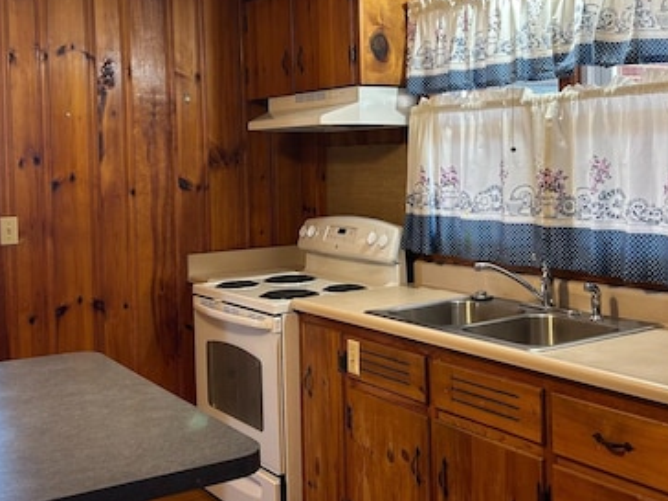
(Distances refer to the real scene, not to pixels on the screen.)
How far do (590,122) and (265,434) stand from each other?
1.67 metres

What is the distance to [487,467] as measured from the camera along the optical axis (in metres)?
2.37

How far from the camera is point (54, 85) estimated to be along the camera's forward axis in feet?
12.0

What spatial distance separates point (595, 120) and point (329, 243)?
1.46 meters

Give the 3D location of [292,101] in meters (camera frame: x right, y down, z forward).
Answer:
(-0.18, -0.65, 3.72)

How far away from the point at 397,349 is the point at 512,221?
64 cm

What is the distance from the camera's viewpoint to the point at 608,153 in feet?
8.41

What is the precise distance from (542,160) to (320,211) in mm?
1559

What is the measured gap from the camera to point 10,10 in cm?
353

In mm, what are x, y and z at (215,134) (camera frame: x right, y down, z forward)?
(-556, -546, 4037)

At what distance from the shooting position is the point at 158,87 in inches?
153

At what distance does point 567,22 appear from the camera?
2632mm

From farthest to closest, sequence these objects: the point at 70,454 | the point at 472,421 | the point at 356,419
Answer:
the point at 356,419 → the point at 472,421 → the point at 70,454

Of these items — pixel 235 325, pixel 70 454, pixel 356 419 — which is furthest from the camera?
pixel 235 325

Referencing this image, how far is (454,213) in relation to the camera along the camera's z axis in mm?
3189

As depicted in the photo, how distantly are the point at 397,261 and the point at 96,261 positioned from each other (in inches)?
52.5

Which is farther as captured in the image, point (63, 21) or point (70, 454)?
point (63, 21)

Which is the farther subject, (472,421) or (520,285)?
(520,285)

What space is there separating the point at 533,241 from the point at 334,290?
0.89 m

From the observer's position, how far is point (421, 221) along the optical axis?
3315mm

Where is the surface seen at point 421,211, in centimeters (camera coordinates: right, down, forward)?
(34, -15, 331)

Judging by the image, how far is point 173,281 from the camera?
3.97 metres

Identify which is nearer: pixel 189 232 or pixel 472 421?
pixel 472 421
